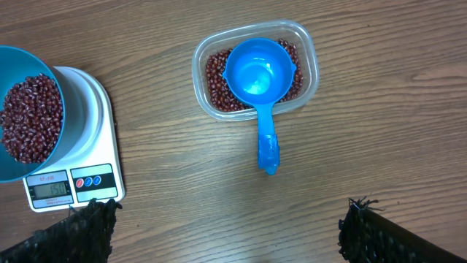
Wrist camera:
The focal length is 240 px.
What forward distance along the gripper's pointing direction separates the fingertips from the blue scoop located at (260,66)? 10.8 in
If the hand keeps moving straight where it points, how far until the fingertips are level with the scale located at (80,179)? 9.0 in
If you want to line up with the scale, is it a left or a right move? Left
Hey, is the hand aimed at the blue scoop located at (260,66) to within about 0.8 in? Reply YES or NO. NO
How much should the claw move across and up or down to aim at the bowl located at (276,29)? 2.2 in right; 2.5 in up
Measured only along the gripper's pointing direction, how far away from the fingertips is the bowl located at (276,29)? 10.3 in
